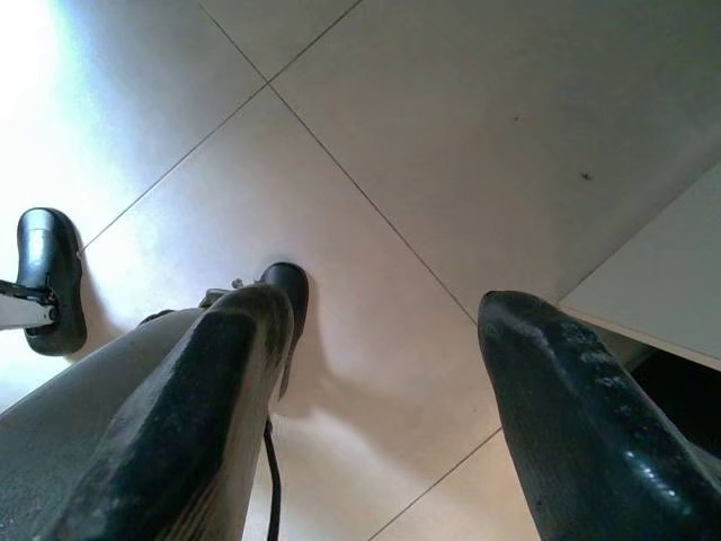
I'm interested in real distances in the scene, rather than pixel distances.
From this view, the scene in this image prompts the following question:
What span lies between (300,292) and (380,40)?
341 millimetres

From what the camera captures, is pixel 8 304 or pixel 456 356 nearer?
pixel 8 304

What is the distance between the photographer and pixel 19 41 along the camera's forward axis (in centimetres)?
57.2

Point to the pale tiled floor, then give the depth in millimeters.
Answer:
[473, 125], 598 millimeters

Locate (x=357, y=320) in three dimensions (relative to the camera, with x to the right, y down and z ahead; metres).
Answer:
(-0.004, 0.077, 0.626)

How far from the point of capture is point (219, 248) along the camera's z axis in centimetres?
61.0

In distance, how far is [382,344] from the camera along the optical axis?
0.630m

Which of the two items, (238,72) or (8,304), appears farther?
(238,72)

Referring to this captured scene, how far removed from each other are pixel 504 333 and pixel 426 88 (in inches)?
22.17

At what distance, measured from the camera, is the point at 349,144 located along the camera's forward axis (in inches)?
23.53

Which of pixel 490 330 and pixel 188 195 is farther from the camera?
pixel 188 195

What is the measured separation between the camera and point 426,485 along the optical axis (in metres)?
0.654

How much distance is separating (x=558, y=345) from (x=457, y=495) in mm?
679

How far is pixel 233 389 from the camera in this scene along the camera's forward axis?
0.062 metres

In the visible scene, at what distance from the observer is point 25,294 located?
1.741 feet

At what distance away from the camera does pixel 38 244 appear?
586 millimetres

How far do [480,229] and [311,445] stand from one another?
38.3 centimetres

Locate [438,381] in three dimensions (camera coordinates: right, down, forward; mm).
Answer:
(109, 163, 636)
